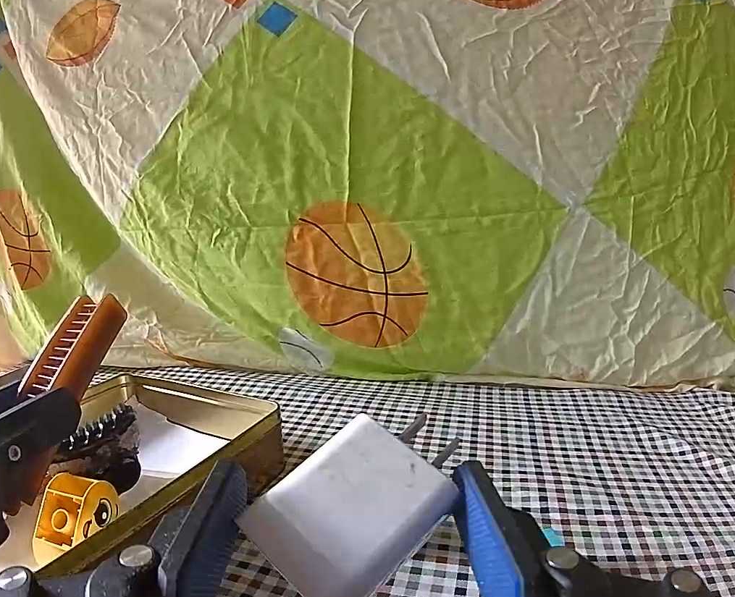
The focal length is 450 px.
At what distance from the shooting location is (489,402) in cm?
46.0

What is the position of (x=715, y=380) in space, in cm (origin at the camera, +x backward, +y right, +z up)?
(-43.2, 44.5, -8.7)

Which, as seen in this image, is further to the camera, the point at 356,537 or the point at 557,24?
the point at 557,24

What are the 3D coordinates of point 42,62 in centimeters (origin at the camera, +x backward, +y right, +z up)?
(-46.5, -47.3, 37.7)

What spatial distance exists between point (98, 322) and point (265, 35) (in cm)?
42.5

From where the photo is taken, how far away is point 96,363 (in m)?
0.153

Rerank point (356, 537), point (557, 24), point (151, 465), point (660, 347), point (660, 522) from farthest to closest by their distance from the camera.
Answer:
point (660, 347), point (557, 24), point (151, 465), point (660, 522), point (356, 537)

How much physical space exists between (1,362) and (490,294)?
0.803 meters

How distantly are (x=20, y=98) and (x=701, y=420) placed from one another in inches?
40.18

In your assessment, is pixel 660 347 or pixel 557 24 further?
pixel 660 347

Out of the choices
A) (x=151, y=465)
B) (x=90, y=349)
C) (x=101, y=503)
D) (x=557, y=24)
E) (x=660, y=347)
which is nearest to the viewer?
(x=90, y=349)

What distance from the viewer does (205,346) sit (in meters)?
0.547

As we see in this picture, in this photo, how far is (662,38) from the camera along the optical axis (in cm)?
38.8

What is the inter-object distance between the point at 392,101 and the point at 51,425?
0.432 meters

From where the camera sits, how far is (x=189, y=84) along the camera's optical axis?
460mm

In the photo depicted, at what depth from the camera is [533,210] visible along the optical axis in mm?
444

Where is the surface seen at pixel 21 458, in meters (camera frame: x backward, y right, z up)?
(-0.101, -0.108, -0.046)

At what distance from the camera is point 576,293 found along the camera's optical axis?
17.79 inches

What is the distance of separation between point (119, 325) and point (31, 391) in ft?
0.159

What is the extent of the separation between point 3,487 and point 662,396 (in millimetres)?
577

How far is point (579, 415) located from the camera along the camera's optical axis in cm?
41.4

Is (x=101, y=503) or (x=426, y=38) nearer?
(x=101, y=503)

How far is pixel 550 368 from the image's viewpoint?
47.5 cm
